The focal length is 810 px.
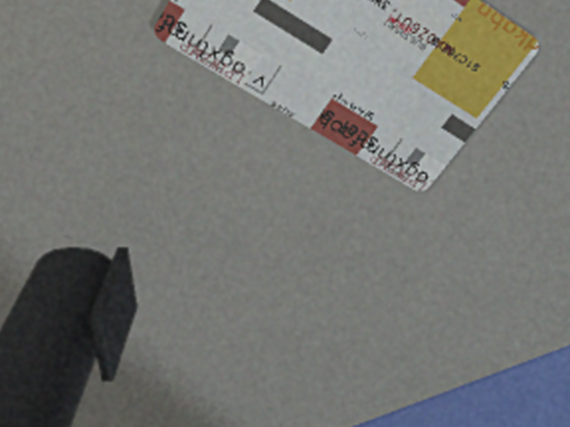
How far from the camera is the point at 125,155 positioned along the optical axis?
0.23 m

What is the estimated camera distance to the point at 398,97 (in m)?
0.21

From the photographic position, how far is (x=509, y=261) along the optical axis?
0.782 ft

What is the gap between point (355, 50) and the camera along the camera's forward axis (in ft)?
0.68

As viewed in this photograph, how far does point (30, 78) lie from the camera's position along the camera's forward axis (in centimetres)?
21.8
